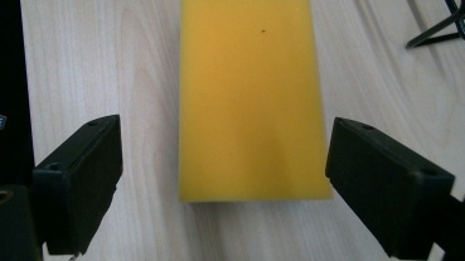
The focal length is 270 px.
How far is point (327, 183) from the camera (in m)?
0.121
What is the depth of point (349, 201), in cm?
8.3
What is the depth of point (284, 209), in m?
0.151
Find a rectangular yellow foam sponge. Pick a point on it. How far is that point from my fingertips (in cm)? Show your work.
Where the fingertips would meet: at (218, 130), depth ≈ 11.2 cm
Rectangular yellow foam sponge: at (252, 136), depth ≈ 12.5 cm
Ahead = object depth - fingertip depth = 12.5 - 11.2 = 1.3 cm
Right of the fingertips ≈ 1.7 cm
Down from the fingertips ≈ 0.4 cm
Total distance = sqrt(ahead^2 + right^2 + down^2) = sqrt(1.3^2 + 1.7^2 + 0.4^2) = 2.2 cm
